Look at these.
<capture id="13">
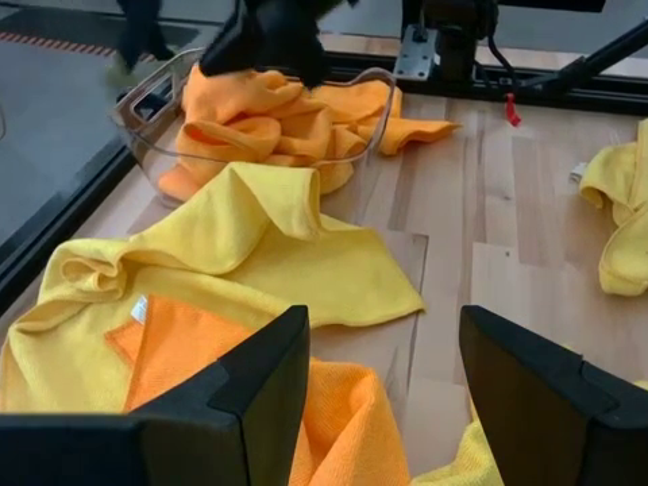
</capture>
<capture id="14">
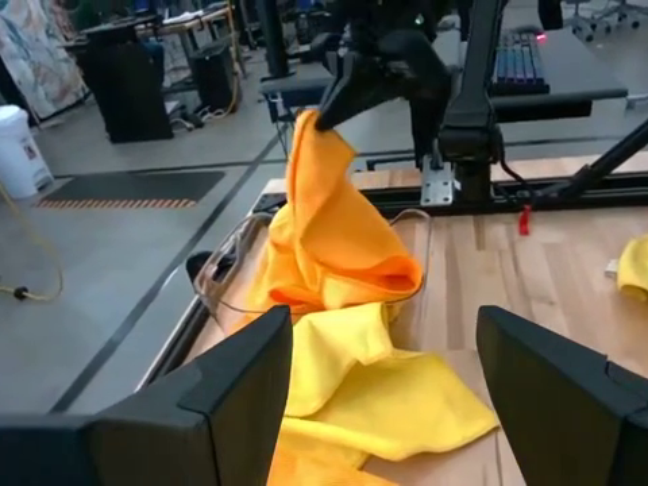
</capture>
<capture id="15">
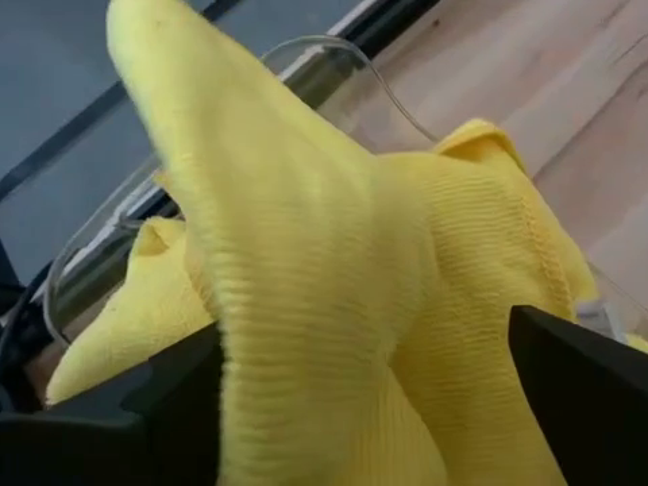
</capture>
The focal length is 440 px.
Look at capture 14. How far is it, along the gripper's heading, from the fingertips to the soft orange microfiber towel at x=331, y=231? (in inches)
13.3
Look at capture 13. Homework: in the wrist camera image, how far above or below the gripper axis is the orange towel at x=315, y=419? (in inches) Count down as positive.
+6.0
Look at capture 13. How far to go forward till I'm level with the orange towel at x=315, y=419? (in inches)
5.4
